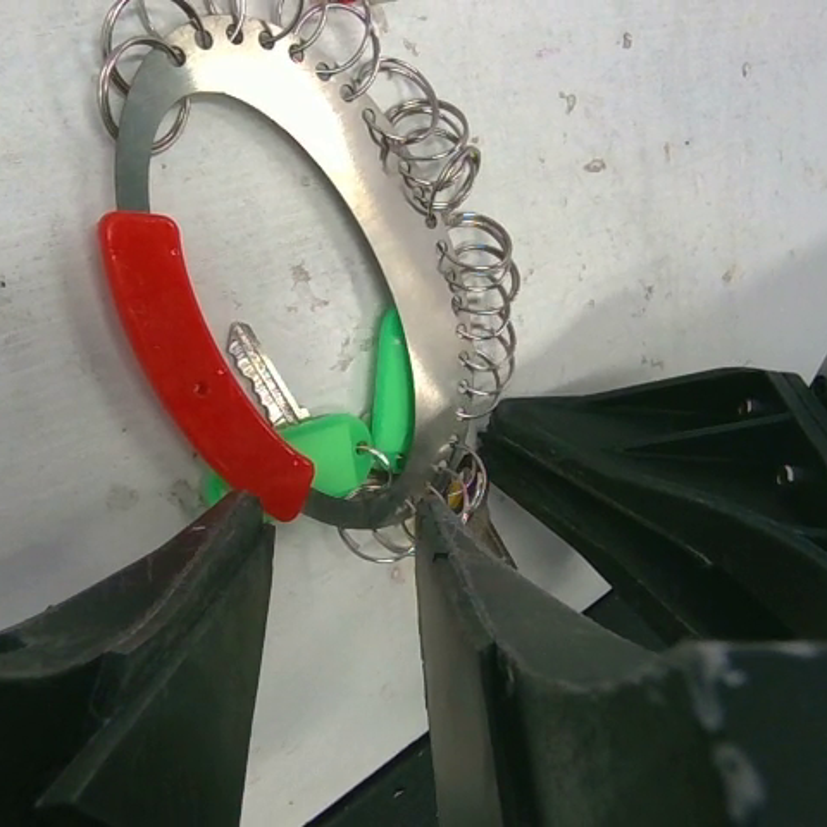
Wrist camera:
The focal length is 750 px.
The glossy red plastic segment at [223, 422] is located 37 mm from the end effector's fingertips.
